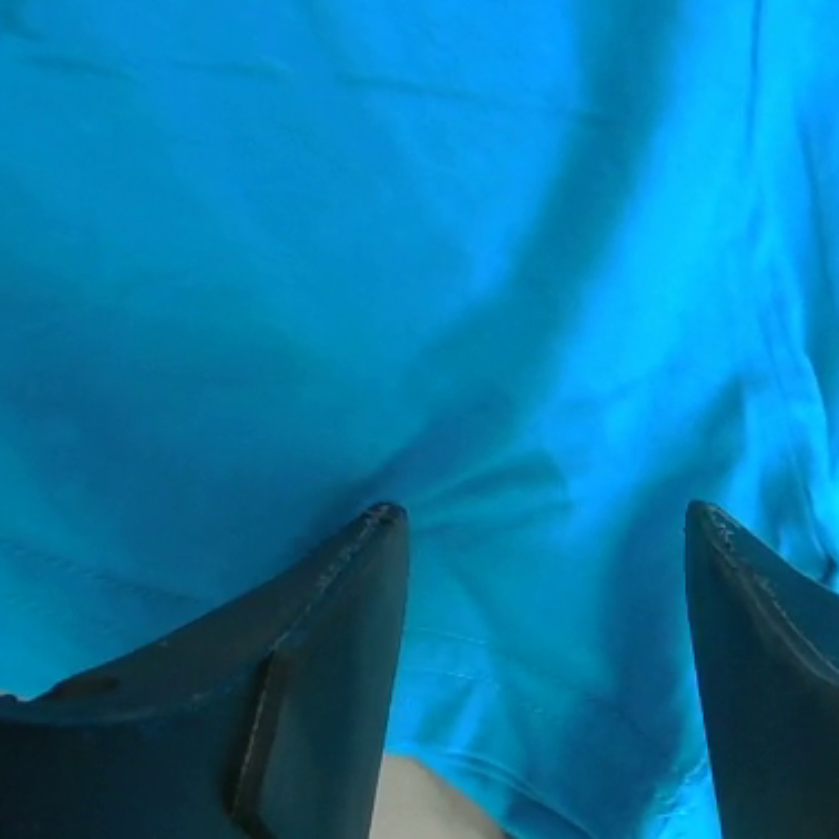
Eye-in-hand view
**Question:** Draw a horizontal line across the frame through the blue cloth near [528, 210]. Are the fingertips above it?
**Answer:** no

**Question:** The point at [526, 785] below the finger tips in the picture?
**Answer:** yes

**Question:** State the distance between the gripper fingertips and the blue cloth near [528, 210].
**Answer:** 5 cm

